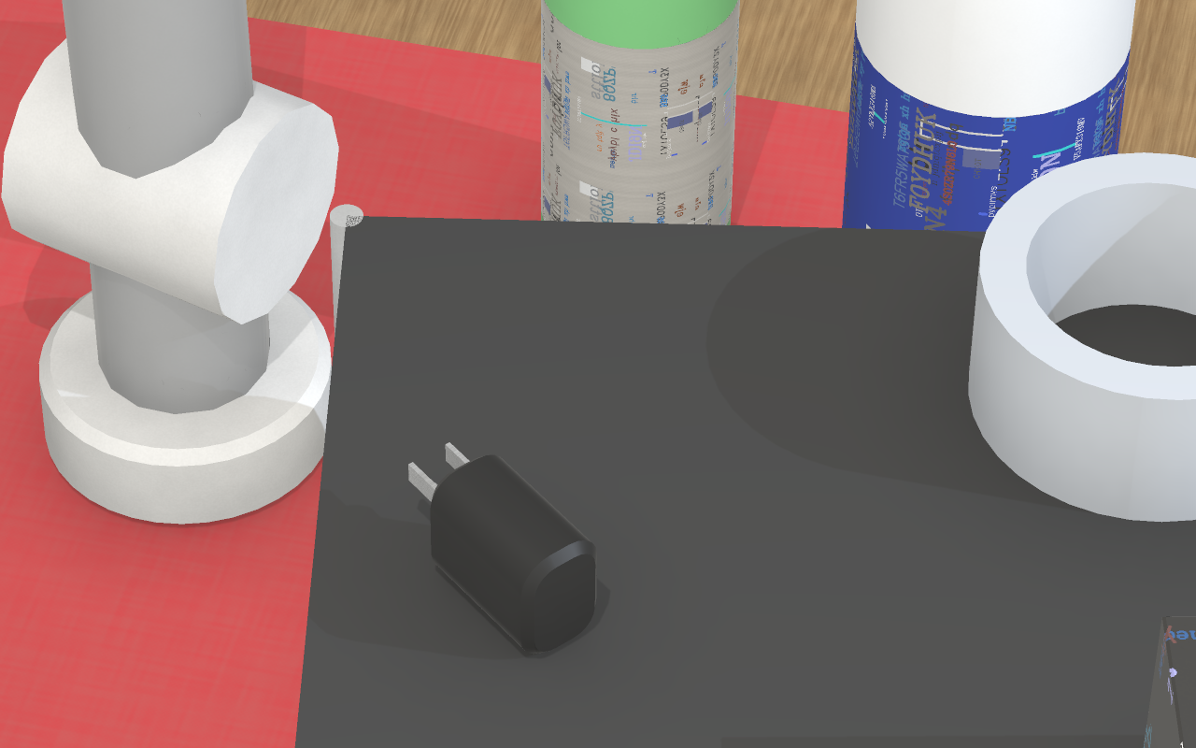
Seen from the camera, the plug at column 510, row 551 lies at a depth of one hundred twenty-two centimetres.
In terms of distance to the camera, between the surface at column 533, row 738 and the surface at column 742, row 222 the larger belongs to the surface at column 742, row 222.
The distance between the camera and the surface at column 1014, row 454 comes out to one hundred twenty-nine centimetres.
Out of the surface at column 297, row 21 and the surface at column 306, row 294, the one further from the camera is the surface at column 297, row 21.
